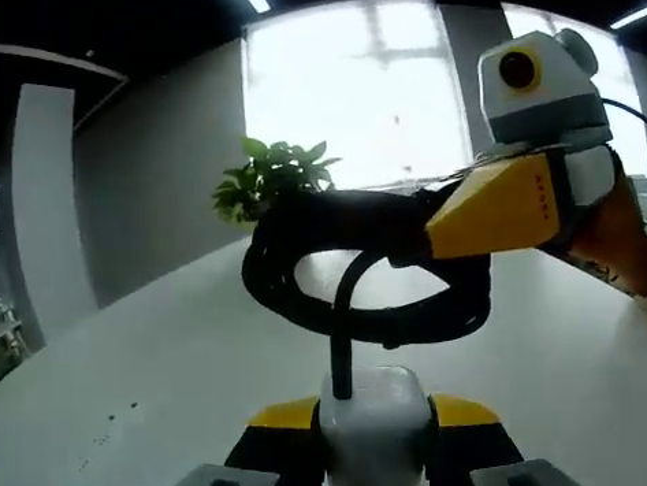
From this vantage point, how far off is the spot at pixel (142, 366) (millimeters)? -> 321
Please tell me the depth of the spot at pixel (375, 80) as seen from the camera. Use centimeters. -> 198.0
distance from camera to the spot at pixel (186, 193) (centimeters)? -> 236.6
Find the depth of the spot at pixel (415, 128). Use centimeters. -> 201.9
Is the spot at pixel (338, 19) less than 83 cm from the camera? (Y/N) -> N
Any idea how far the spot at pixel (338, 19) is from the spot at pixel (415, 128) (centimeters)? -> 116.2
